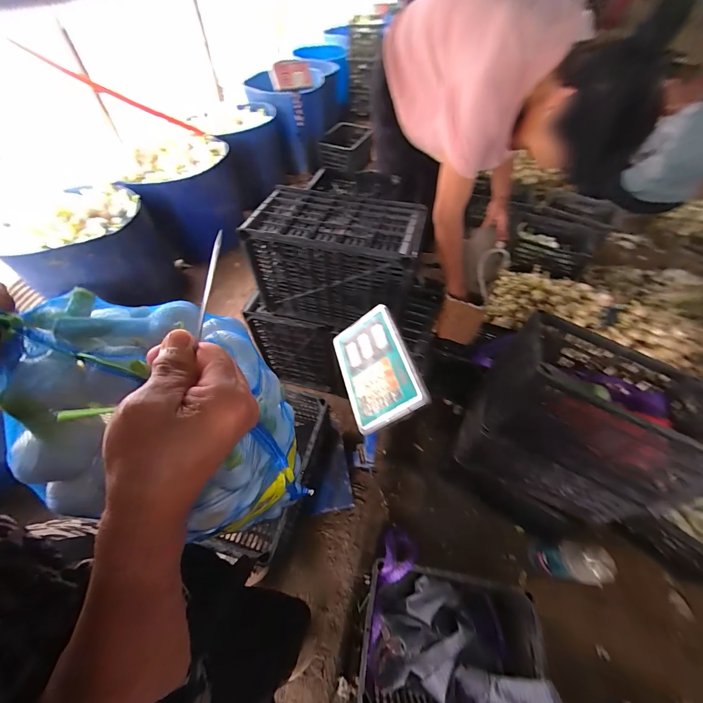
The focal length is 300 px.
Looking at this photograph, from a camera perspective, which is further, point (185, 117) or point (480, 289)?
point (185, 117)

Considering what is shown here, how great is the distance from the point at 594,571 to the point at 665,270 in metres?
2.112

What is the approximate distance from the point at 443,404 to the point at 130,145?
73.09 inches

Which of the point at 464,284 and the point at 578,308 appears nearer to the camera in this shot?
the point at 464,284

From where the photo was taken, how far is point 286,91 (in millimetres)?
1752

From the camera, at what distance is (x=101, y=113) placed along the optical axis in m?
1.255

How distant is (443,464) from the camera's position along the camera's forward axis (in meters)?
1.251

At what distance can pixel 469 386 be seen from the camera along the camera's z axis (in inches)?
49.20

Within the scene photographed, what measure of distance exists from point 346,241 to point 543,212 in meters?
2.184

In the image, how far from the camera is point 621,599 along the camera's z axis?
41.21 inches

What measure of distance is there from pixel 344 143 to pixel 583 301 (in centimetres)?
195.9

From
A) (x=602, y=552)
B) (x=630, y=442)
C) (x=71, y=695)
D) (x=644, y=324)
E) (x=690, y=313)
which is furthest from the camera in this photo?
(x=690, y=313)

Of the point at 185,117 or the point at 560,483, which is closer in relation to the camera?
the point at 560,483

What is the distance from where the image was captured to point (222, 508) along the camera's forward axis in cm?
28.1

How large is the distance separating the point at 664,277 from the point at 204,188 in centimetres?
278.4

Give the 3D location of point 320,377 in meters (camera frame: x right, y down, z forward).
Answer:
(-0.130, 0.107, 1.237)

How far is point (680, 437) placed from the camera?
1.950 feet

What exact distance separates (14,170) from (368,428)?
1826 mm

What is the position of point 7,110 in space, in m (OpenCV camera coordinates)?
(-1.256, -0.878, 1.092)

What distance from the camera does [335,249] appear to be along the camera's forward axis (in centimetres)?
69.6

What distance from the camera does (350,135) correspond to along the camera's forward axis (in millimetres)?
2253

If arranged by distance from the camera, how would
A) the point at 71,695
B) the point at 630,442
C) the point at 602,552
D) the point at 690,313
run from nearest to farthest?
1. the point at 71,695
2. the point at 630,442
3. the point at 602,552
4. the point at 690,313

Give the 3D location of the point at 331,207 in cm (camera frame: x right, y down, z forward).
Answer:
(-5.4, -38.4, 79.8)
